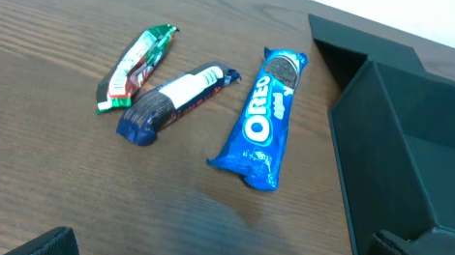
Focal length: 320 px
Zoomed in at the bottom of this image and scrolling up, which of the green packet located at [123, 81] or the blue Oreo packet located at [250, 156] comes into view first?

the blue Oreo packet

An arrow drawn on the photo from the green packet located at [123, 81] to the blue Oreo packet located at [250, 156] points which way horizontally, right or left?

right

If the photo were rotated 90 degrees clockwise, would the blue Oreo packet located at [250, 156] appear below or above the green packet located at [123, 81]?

below

